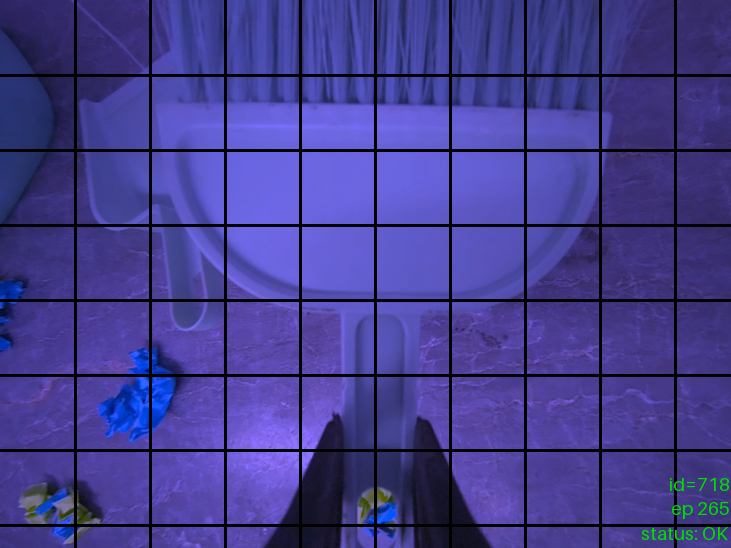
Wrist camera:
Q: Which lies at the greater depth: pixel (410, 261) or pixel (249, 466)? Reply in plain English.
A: Between pixel (410, 261) and pixel (249, 466), the greater distance from the camera belongs to pixel (249, 466).
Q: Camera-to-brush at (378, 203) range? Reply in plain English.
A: The brush at (378, 203) lies at roughly 8.4 cm from the camera.
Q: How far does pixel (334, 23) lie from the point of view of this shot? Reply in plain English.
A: In camera coordinates, pixel (334, 23) has a depth of 8.0 cm.
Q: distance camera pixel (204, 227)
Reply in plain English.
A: Pixel (204, 227) lies at roughly 8.8 cm from the camera.
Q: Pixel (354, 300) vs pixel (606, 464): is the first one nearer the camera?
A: Yes
